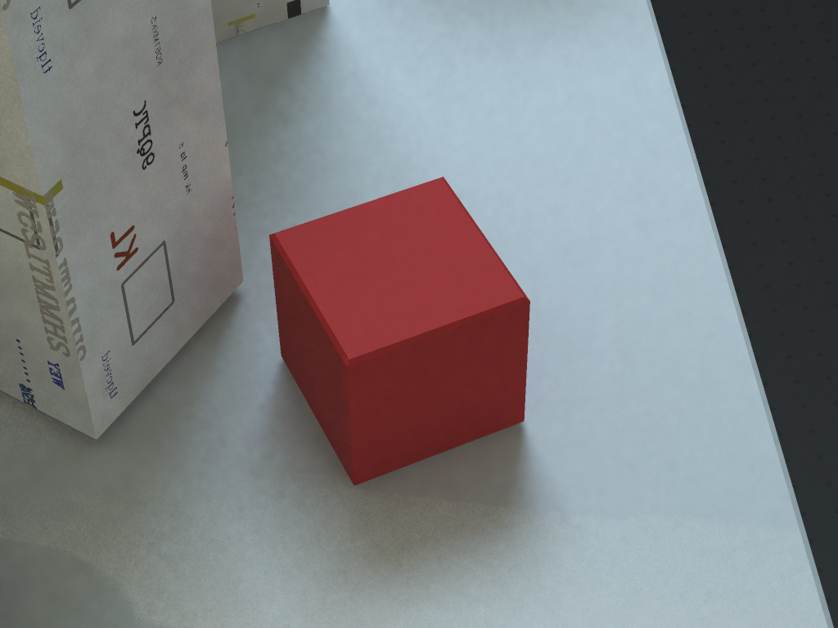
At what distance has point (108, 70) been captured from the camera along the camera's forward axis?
0.413 meters

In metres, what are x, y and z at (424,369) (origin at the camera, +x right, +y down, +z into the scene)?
(0.001, 0.013, 0.446)

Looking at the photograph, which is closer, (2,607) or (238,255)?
(2,607)

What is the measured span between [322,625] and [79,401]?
0.275 feet

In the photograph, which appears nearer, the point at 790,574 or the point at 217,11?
the point at 790,574

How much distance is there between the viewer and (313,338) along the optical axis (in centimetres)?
45.4

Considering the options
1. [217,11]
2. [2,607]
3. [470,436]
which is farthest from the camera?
[217,11]

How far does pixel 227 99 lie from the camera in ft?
1.854

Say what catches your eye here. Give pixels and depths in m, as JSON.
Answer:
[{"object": "block", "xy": [401, 328], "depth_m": 0.439}]

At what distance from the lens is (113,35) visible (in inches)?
16.12

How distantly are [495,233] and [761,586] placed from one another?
13.3 cm

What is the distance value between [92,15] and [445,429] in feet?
0.450

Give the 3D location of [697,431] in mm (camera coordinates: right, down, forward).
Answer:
(71, 30, 478)

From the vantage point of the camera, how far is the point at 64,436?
1.571 feet

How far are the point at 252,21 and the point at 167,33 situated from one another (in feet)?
0.515

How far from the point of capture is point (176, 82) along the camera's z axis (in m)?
0.440

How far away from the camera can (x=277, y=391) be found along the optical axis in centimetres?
48.8

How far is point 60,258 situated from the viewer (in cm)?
42.6
